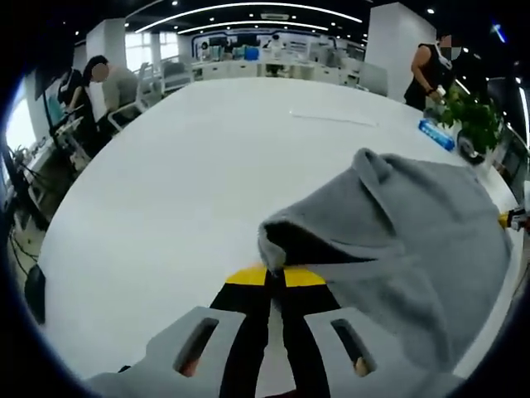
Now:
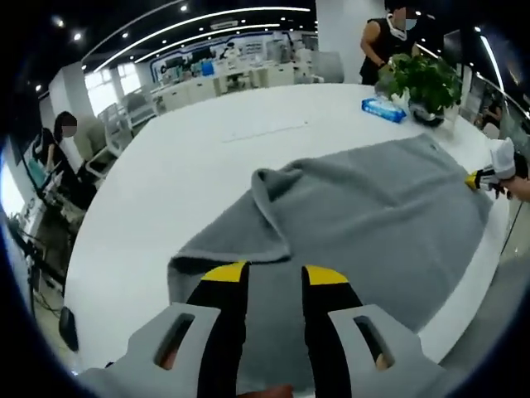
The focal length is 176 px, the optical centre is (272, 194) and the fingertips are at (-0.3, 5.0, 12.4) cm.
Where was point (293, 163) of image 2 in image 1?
[386, 156]
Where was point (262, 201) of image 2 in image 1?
[371, 182]
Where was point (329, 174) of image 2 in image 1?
[418, 178]
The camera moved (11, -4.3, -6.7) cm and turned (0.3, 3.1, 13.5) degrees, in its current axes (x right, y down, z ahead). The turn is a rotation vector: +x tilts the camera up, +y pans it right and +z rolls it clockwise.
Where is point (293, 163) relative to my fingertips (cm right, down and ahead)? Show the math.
Same point in image 1: (386, 156)
Lens distortion: too large to triangulate
Depth by eye ≈ 30.2 cm
Right of the camera = (x - centre x) · depth / focal length = (293 - 272) · 30.2 / 176 = 3.6 cm
Down from the camera = (y - centre y) · depth / focal length = (163 - 194) · 30.2 / 176 = -5.3 cm
From the fingertips = (right, down, depth) - fingertips = (3.6, -5.3, 30.2) - (-0.3, 5.0, 12.4) = (3.9, -10.3, 17.8) cm
If I closed now, would that point be between the fingertips? no
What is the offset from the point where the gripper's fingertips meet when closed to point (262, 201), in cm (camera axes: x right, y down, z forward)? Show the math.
Same point in image 1: (371, 182)
Lens distortion: too large to triangulate
Depth by eye ≈ 23.5 cm
Right of the camera = (x - centre x) · depth / focal length = (262 - 272) · 23.5 / 176 = -1.3 cm
Down from the camera = (y - centre y) · depth / focal length = (201 - 194) · 23.5 / 176 = 0.9 cm
From the fingertips = (right, down, depth) - fingertips = (-1.3, 0.9, 23.5) - (-0.3, 5.0, 12.4) = (-1.0, -4.1, 11.1) cm
If I closed now, would that point be between the fingertips? no
